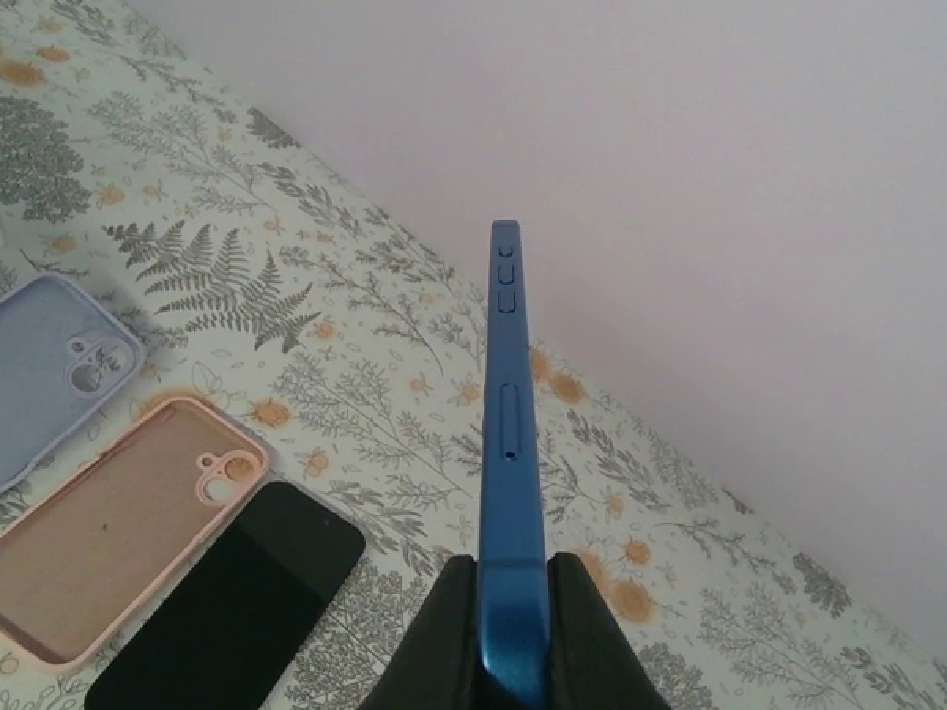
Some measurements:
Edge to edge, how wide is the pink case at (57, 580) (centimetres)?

It's about 7.6 centimetres across.

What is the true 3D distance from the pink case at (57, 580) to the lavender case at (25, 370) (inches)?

It comes to 4.7 inches.

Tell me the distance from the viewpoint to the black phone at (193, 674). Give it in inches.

13.0 inches.

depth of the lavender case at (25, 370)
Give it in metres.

Depth: 0.375 metres.

